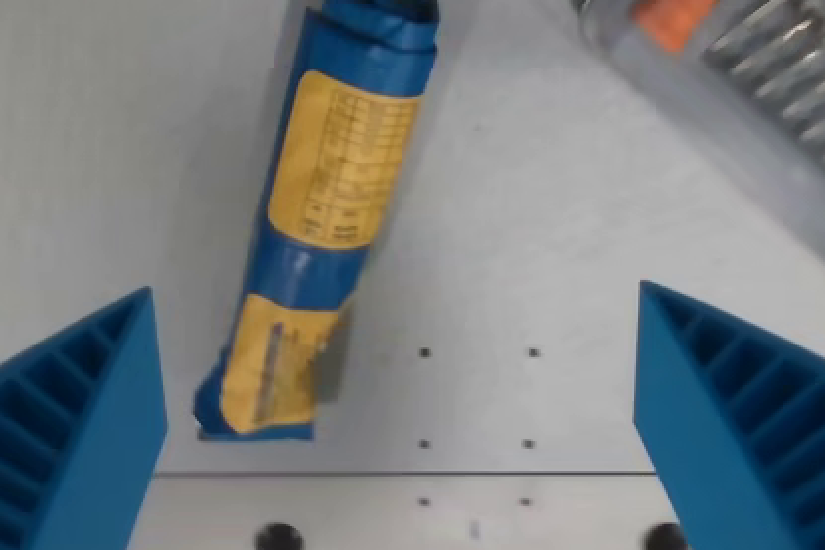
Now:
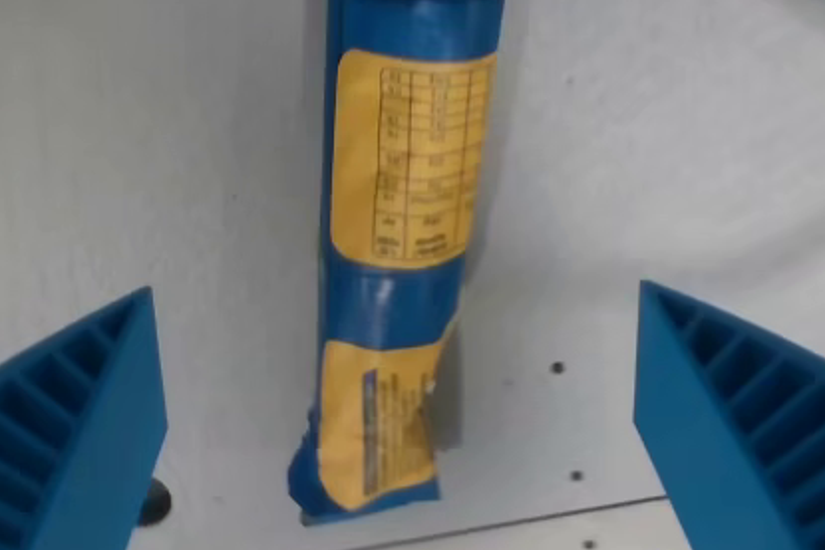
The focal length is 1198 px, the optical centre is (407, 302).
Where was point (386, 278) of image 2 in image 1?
[305, 252]
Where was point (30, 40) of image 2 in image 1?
[56, 9]
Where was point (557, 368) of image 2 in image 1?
[424, 353]
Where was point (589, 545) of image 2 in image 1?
[424, 502]
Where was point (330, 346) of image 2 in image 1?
[251, 298]
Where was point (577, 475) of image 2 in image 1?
[425, 443]
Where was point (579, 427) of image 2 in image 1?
[434, 404]
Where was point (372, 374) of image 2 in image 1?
[279, 326]
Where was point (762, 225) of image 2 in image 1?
[603, 268]
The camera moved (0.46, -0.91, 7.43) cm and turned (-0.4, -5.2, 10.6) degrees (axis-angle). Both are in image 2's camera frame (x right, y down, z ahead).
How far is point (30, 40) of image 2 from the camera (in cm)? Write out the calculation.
Same point in image 1: (56, 9)
Lens distortion: small
Corrected for the turn = (56, 9) rotated by (0.4, 5.2, -10.6) degrees = (123, 65)
Shift in x = 123 - 30 = 93 px
Pixels from centre = 123 - 407 = -284 px
Depth = (focal length * move right - pixels from centre * move ahead) / shift = (1198 * 0.46 - (-284) * 7.43) / 93 = (551.08 - (-2110.12)) / 93 = 2661.2 / 93 = 28.6 cm
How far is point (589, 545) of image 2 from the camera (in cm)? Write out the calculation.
Same point in image 1: (424, 502)
Lens distortion: small
Corrected for the turn = (424, 502) rotated by (0.4, 5.2, -10.6) degrees = (569, 478)
Shift in y = 478 - 545 = -67 px
Pixels from centre = 478 - 302 = 176 px
Depth = (focal length * move down - pixels from centre * move ahead) / shift = (1198 * (-0.91) - 176 * 7.43) / (-67) = (-1090.18 - 1307.68) / (-67) = -2397.86 / (-67) = 35.8 cm
